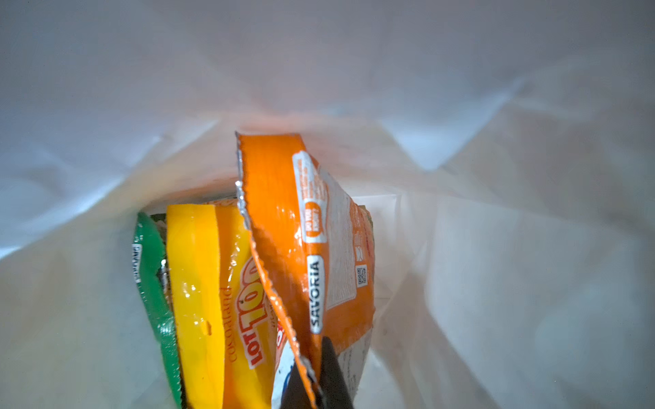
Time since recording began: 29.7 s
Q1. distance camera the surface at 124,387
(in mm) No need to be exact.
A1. 140 mm

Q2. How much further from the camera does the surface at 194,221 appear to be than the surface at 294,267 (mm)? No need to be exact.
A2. 60 mm

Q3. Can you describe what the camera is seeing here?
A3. The camera looks down into a white bag or liner holding a few shiny, colourful packets. An orange one stands in front, with yellow and green ones to its left. Dark gripper fingers reach in from the bottom edge.

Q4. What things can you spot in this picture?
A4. I can see an orange packet, a yellow packet, a green packet, a white bag or liner around them, and dark gripper fingers.

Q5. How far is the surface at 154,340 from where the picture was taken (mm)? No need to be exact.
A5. 160 mm

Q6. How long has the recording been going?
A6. 29.7 seconds

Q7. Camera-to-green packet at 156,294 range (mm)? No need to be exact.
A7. 141 mm

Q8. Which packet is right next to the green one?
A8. The yellow packet is right next to the green one.

